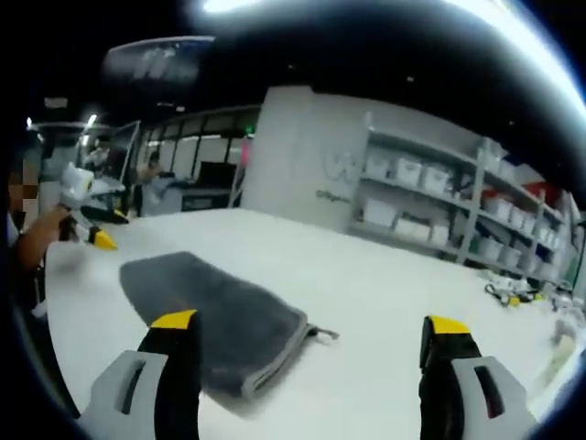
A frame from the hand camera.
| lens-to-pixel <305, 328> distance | 25 cm |
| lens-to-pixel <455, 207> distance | 223 cm |
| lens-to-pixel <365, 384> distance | 18 cm |
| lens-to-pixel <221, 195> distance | 270 cm |
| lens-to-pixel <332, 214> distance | 282 cm |
